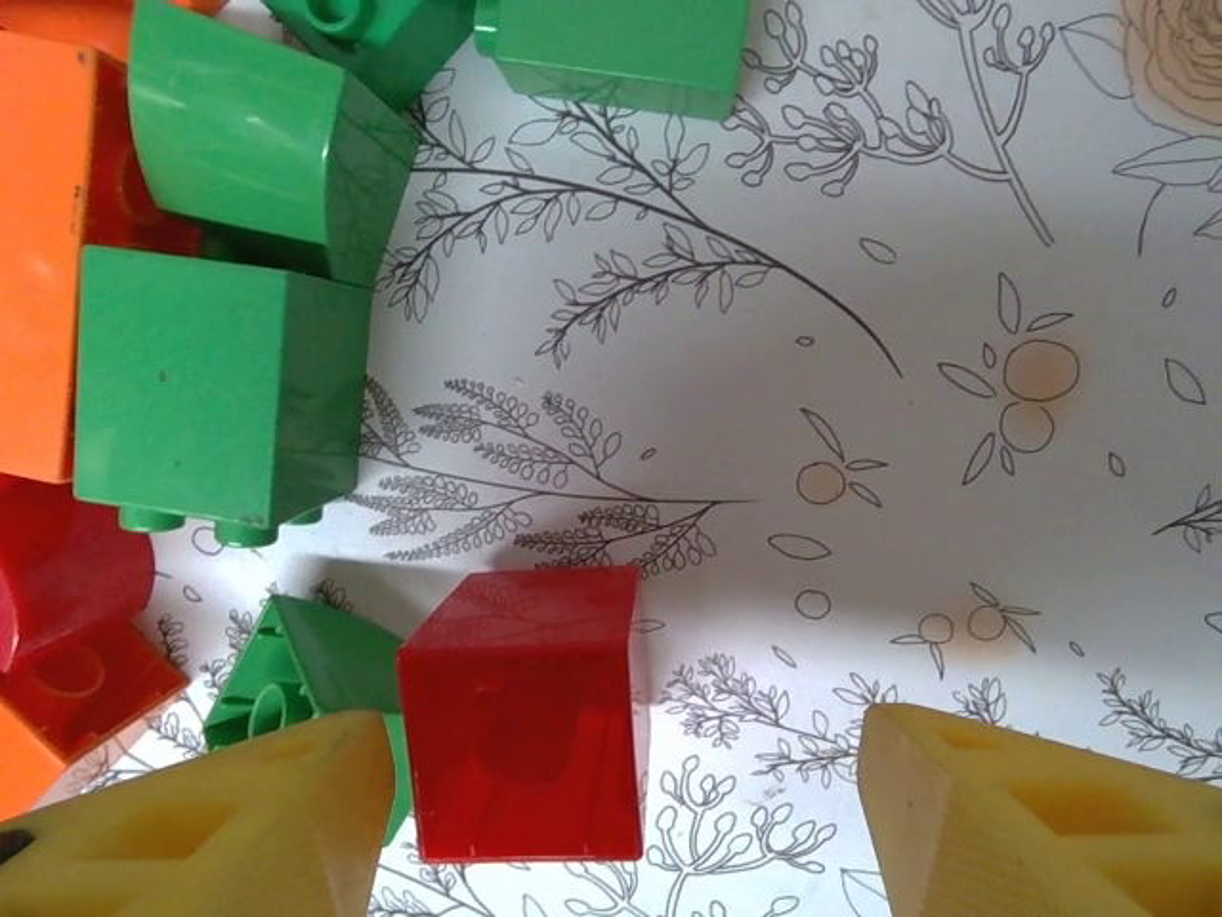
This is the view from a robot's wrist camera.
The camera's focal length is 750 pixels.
Name the side of the red brick at (x=520, y=717) where the orange block at (x=39, y=249) is, right or left. Left
If a push sent the curved green block at (x=268, y=125) sliding toward the red brick at (x=520, y=717), which direction would it head from the camera's viewpoint, right or left? Right
Which is safer from a crop that removes the top part of the photo, the orange block at (x=39, y=249) or the red brick at (x=520, y=717)? The red brick
A tray lid slides in from the camera's right side. Which is hidden first: the curved green block at (x=268, y=125) or the orange block at (x=39, y=249)? The curved green block
Zoomed in at the top of this image and scrolling down, which of the orange block at (x=39, y=249) or the green cube at (x=220, y=392) comes into view first? The orange block
Going from the top of the image toward the bottom, which do you get to later: the curved green block at (x=268, y=125) or the red brick at (x=520, y=717)? The red brick
